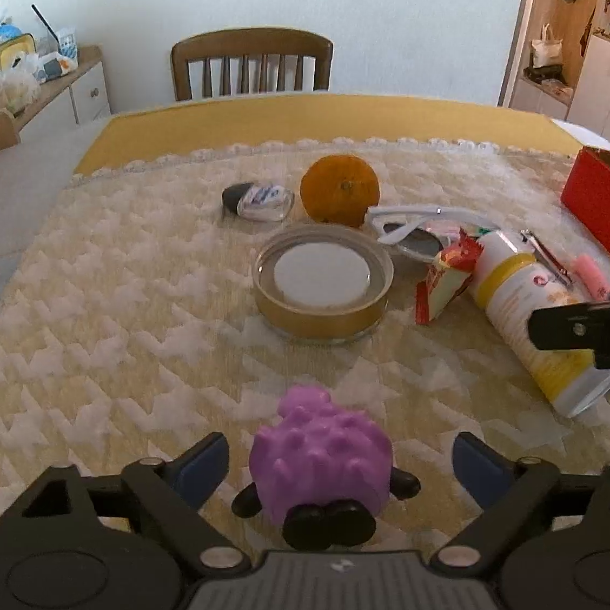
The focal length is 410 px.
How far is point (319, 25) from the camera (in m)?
0.889
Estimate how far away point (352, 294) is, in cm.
20.9
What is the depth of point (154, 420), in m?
0.175
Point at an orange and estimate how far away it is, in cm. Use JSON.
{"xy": [340, 187], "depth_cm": 24.1}
